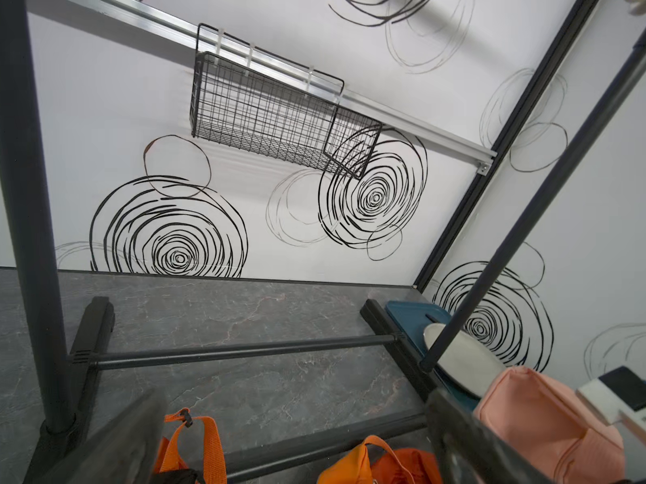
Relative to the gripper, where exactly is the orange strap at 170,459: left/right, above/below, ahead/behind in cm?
Left 12.1cm / down 20.3cm / forward 8.3cm.

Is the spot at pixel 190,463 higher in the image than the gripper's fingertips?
No.

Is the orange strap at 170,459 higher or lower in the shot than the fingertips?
Lower.

